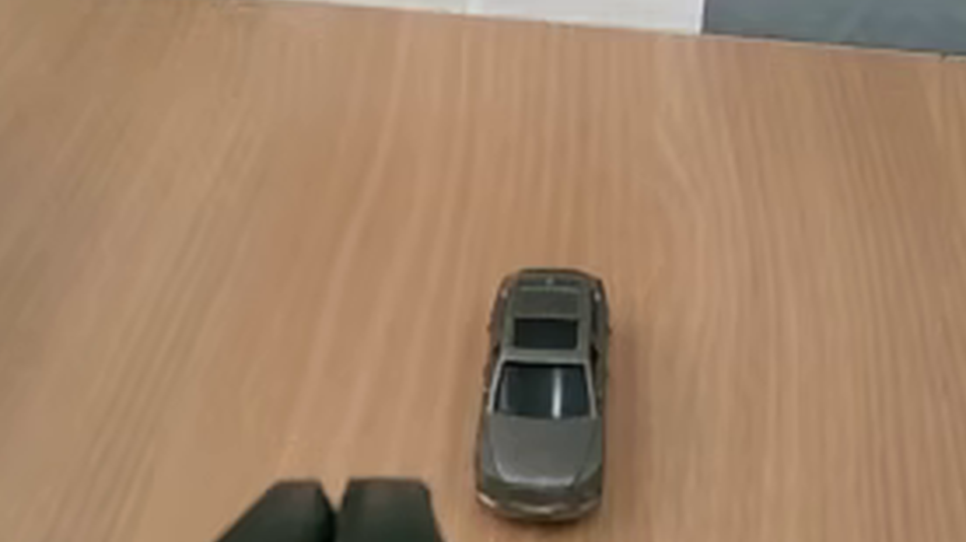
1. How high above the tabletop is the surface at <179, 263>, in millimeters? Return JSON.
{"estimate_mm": 0}
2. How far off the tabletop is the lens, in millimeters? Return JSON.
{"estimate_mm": 218}
